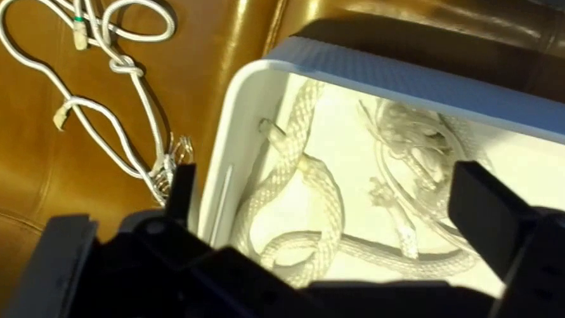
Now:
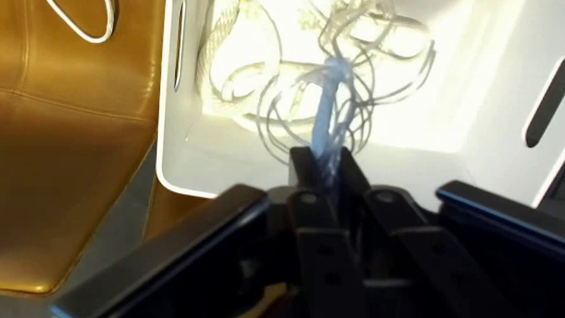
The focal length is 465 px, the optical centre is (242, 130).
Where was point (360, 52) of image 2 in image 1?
[448, 242]
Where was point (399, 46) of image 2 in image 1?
hidden
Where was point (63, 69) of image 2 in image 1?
[85, 202]
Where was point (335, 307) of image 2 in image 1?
on the gripper
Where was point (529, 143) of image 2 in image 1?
out of view
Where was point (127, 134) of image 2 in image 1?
hidden
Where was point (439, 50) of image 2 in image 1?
hidden
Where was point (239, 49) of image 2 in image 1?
[293, 212]
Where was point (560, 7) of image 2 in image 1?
out of view
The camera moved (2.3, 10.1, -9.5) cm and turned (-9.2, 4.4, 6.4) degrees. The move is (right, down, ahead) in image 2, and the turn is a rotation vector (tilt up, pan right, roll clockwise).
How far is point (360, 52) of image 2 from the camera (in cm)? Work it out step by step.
Match in image 1: (448, 242)
Lens distortion: small
Corrected for the turn = (448, 242) rotated by (9.2, -4.4, -6.4) degrees = (409, 143)
Parallax in y = 143 − 52 = 91 px
Pixels from centre = 143 − 130 = 13 px
Depth = (focal length × move down − pixels from centre × move ahead) / parallax = (465 × 10.1 − 13 × (-9.5)) / 91 = (4696.5 − (-123.5)) / 91 = 4820 / 91 = 53.0 cm
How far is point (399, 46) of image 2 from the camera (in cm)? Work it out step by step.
Match in image 1: hidden, so can't triangulate
Estimated depth ≈ 53.8 cm
